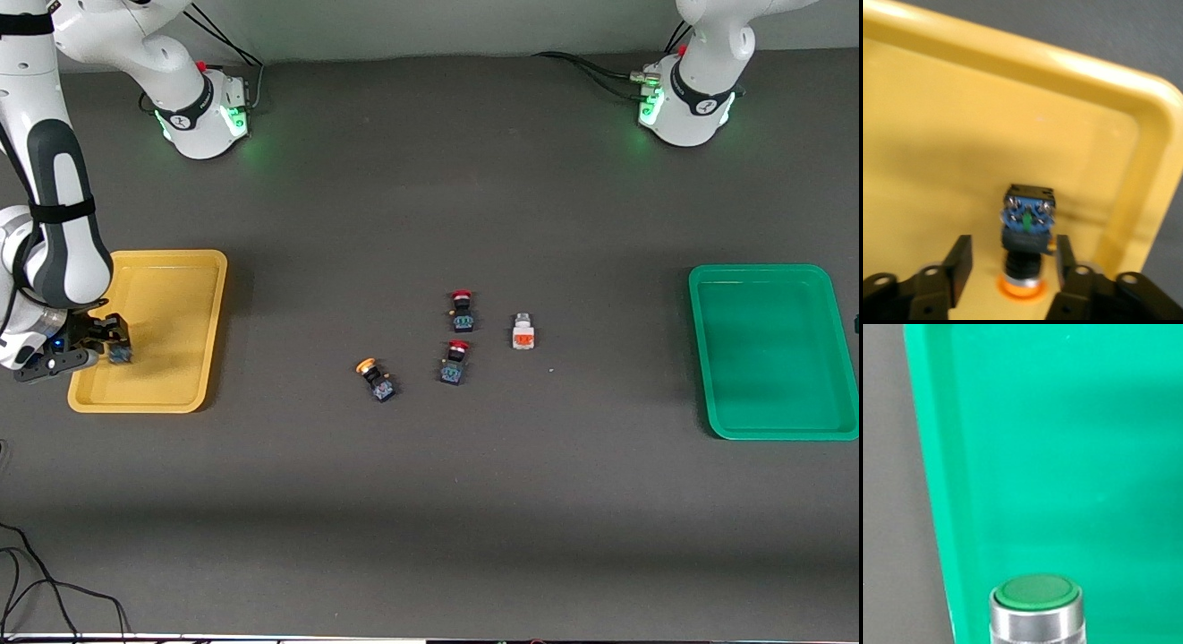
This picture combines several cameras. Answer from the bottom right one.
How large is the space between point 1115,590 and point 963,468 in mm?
172

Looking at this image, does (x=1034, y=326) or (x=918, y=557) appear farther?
(x=918, y=557)

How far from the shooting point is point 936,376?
0.352m

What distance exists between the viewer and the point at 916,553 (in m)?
0.434

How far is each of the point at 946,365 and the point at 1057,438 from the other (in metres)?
0.097

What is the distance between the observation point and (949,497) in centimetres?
38.0

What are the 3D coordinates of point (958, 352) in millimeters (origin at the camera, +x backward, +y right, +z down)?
(-365, -46, -95)

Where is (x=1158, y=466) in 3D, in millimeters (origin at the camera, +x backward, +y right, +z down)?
(-375, 109, -14)

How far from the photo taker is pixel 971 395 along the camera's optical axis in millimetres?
375

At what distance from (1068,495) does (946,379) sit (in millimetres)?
130

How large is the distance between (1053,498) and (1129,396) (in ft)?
0.336

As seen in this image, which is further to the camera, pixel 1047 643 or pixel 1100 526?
pixel 1100 526

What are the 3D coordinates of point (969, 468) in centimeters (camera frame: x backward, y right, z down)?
(-39.5, -4.2, -1.2)

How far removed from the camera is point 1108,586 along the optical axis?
1.379ft

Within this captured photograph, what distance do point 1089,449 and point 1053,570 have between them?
11.5 cm

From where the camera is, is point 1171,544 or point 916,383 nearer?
point 916,383

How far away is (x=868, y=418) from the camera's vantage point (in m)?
0.394

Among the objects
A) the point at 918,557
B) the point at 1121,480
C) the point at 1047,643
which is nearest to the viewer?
the point at 1047,643

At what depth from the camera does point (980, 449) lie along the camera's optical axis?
1.277 feet

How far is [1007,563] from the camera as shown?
16.69 inches

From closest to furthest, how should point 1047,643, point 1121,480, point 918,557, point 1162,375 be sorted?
1. point 1047,643
2. point 1162,375
3. point 1121,480
4. point 918,557

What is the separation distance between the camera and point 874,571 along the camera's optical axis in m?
0.447

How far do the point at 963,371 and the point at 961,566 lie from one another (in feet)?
0.514
